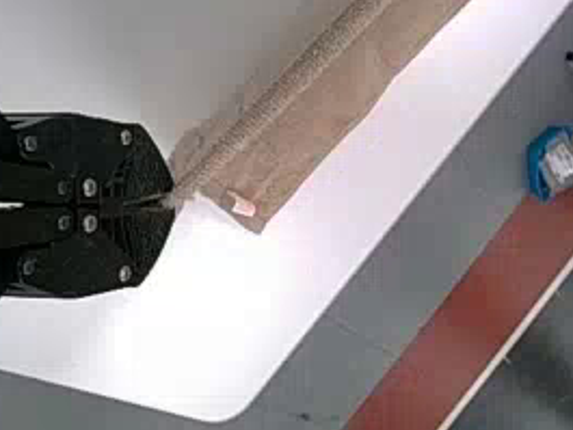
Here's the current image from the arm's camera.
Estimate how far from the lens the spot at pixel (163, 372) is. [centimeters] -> 49.2 centimeters
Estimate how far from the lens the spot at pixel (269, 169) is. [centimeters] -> 43.4 centimeters
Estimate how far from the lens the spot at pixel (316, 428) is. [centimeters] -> 206.2 centimeters
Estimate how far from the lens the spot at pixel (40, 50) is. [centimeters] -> 32.7 centimeters
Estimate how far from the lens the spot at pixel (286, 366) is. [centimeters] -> 179.0 centimeters
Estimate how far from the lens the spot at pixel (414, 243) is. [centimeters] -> 185.1 centimeters
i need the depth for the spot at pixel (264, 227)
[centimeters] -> 47.3 centimeters
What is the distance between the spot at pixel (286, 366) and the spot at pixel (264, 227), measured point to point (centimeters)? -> 143.0 centimeters
